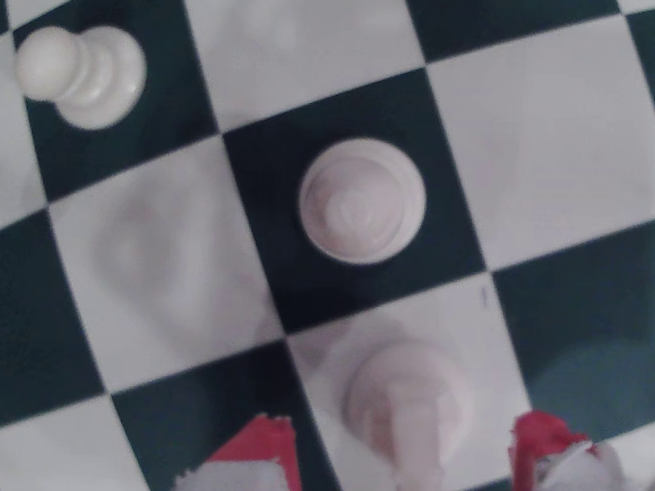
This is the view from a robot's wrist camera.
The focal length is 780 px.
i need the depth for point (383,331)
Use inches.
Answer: 5.2 in
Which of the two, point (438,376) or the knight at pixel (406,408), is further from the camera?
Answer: point (438,376)
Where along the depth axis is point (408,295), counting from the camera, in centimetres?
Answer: 13.1 cm
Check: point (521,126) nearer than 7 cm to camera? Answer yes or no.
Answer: no
